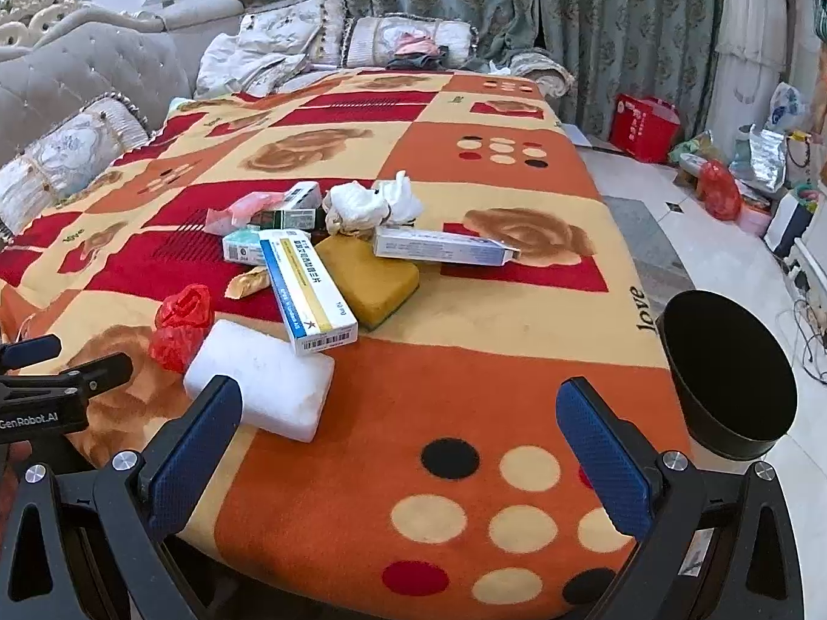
<question>Estimate the box at (317, 318)'s real width, not how big it looks in the image. Report lengths in mm.</question>
<answer>Best guess: 43mm.</answer>
<question>What's the depth of the box at (317, 318) in this frame (mm)?</question>
<answer>The depth is 238mm.</answer>
